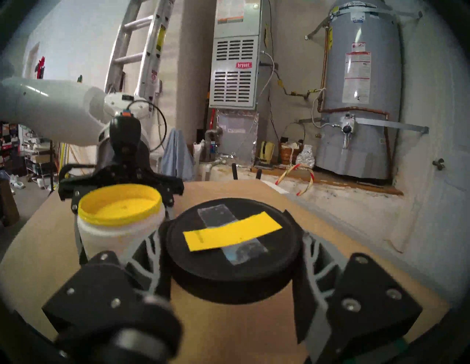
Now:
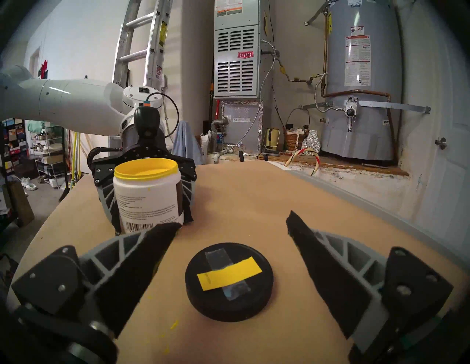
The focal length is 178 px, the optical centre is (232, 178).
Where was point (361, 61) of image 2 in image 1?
[360, 77]
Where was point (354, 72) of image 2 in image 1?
[353, 88]
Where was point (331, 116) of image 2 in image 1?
[327, 131]
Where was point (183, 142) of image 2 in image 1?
[174, 151]
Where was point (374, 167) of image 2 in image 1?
[369, 185]
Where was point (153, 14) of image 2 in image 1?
[153, 17]
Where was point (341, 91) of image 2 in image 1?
[338, 107]
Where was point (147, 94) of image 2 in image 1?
[130, 102]
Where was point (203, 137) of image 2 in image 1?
[195, 146]
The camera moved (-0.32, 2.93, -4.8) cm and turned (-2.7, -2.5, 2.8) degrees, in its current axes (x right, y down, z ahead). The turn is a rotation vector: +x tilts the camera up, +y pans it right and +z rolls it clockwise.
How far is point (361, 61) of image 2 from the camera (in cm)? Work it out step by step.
In image 1: (360, 77)
Lens distortion: too large to triangulate
Depth by eye ≈ 106.3 cm
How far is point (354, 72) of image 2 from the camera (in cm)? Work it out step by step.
In image 1: (353, 88)
Lens distortion: too large to triangulate
Depth by eye ≈ 111.4 cm
